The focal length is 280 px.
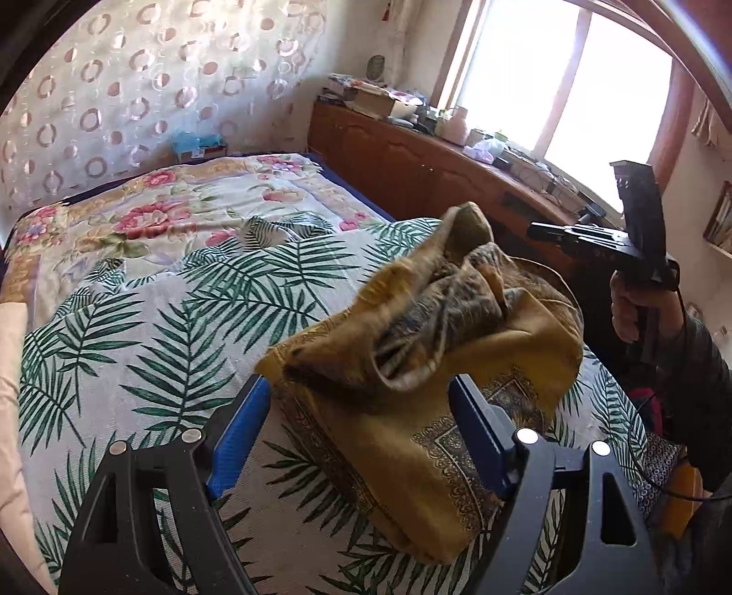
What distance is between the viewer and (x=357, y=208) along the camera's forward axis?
37.91 inches

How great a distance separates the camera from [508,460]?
0.06 meters

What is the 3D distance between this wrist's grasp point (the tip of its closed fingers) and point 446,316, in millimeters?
57

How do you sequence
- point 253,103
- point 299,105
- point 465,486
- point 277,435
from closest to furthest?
point 465,486 < point 277,435 < point 253,103 < point 299,105

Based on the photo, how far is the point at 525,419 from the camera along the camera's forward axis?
139mm

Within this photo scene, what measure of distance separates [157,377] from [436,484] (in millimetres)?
168

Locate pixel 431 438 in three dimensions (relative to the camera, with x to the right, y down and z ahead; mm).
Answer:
(35, 63, 124)

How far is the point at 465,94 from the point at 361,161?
32.25 inches

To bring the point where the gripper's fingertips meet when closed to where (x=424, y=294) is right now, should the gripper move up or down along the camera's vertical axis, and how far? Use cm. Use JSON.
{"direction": "up", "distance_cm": 4.2}

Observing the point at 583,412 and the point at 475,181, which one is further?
the point at 475,181

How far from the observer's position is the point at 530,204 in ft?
3.18

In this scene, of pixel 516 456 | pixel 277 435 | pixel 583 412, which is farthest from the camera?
pixel 583 412

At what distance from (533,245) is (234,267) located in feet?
3.86

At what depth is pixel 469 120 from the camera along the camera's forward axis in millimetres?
1214

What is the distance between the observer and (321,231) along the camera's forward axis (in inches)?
29.75

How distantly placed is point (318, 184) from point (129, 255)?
29.69 inches

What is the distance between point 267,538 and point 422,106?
1.90 meters

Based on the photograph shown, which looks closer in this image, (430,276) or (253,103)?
(430,276)

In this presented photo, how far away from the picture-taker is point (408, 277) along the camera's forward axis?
149mm

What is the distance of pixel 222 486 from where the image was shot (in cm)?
5.9

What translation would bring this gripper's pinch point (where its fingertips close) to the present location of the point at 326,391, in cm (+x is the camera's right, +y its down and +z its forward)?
(-1.6, 0.8, 0.8)

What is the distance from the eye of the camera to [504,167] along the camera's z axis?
119.7cm

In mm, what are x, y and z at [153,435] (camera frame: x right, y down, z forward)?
(-115, 71, 115)

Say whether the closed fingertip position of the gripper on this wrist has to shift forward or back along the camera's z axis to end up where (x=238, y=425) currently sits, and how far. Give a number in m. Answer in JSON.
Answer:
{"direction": "back", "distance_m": 0.052}

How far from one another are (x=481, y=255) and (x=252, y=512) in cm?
20.7

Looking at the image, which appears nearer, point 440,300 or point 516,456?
point 516,456

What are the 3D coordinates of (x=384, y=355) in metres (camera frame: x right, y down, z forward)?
(0.012, 0.023, 0.132)
